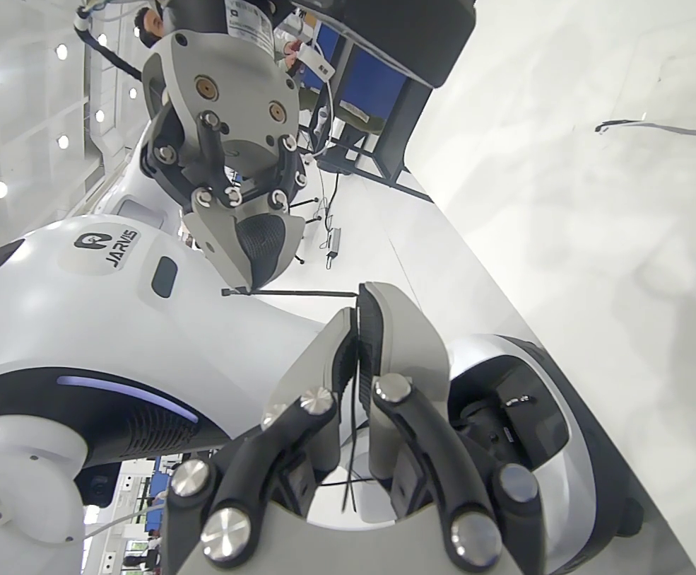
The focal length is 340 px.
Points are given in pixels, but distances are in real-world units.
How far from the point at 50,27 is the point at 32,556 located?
18.740 feet

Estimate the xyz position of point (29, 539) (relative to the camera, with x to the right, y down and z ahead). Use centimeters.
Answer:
(-22.2, 17.4, 20.5)

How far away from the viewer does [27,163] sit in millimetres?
3917

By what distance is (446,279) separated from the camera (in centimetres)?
152.6

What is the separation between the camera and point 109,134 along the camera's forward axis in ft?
17.23

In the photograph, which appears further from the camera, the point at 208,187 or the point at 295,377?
the point at 208,187

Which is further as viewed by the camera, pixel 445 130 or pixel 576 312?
pixel 445 130

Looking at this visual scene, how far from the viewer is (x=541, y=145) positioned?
431 millimetres

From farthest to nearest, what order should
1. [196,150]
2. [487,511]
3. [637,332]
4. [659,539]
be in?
[659,539], [637,332], [196,150], [487,511]

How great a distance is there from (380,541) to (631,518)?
884 millimetres

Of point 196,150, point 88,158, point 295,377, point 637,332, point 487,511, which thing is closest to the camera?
point 487,511

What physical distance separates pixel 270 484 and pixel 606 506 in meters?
0.81

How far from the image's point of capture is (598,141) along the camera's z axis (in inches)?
14.23

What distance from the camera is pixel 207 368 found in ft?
1.21

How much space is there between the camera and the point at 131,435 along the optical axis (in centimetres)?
34.2

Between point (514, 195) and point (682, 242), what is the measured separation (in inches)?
8.20

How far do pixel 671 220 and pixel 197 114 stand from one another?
369 millimetres

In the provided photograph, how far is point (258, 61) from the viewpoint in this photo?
185 mm

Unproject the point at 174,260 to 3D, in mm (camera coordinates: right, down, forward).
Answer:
(-210, -34, 418)

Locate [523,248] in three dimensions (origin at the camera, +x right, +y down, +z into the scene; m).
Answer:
(0.220, -0.048, 0.415)

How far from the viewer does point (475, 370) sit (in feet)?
2.81

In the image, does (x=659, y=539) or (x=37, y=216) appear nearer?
(x=659, y=539)

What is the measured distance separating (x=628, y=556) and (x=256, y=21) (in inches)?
40.99
